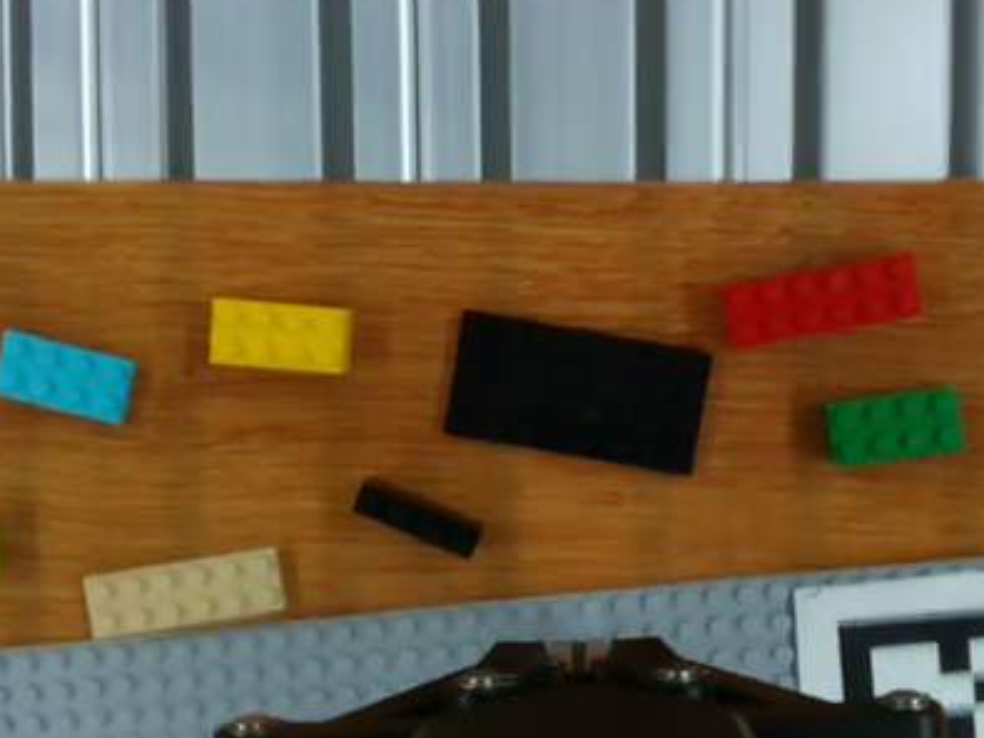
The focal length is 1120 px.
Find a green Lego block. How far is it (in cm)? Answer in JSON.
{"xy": [895, 427], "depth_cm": 28.0}
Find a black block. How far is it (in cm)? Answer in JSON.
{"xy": [581, 392], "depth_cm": 28.3}
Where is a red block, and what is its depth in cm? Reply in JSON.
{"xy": [863, 292], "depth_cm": 27.7}
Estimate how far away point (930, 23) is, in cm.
28.8
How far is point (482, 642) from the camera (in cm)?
28.8
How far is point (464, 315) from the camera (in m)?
0.282
